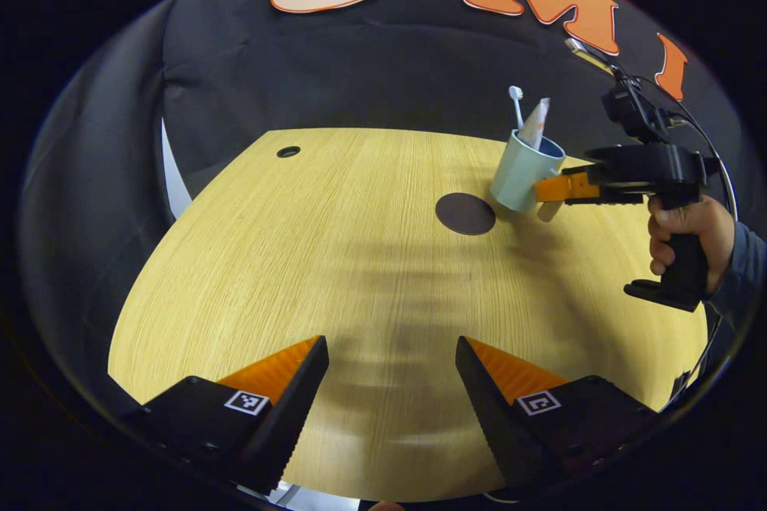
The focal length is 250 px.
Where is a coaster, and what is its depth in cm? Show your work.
Position in the image: (465, 213)
Opposite edges: (434, 208), (496, 220)
Size in pixels = sqrt((496 - 434)^2 + (220 - 208)^2) = 63 px
Physical size: about 9.9 cm
Distance = focal length * physical size / size in pixels = 250 * 9.9 / 63 = 39.3 cm
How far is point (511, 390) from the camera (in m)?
0.08
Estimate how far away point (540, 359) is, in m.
0.21
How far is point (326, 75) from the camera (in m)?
0.44
